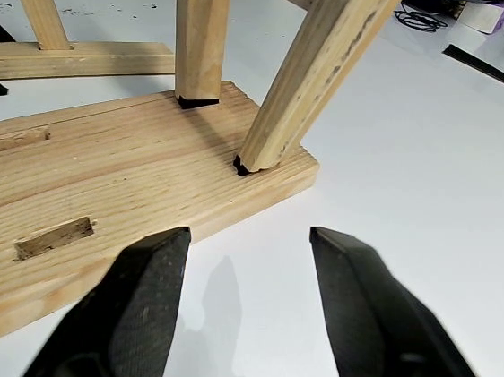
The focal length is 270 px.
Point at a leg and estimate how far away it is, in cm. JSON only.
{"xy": [343, 19], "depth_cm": 11.2}
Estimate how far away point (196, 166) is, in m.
0.18
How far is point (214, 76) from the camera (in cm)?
21.6
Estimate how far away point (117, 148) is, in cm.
17.6
